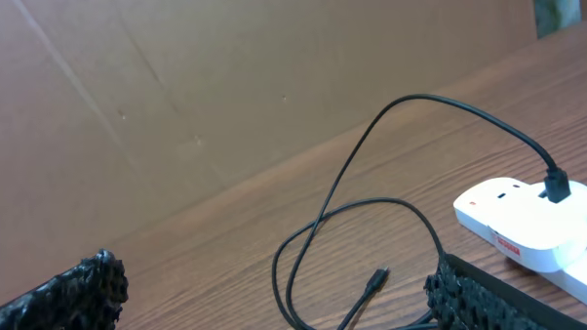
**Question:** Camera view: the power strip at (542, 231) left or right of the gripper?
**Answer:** Right.

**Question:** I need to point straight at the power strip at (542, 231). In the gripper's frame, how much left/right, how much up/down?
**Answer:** Right: 0.181 m, down: 0.070 m.

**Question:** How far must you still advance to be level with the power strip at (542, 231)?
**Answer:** ~0.106 m.

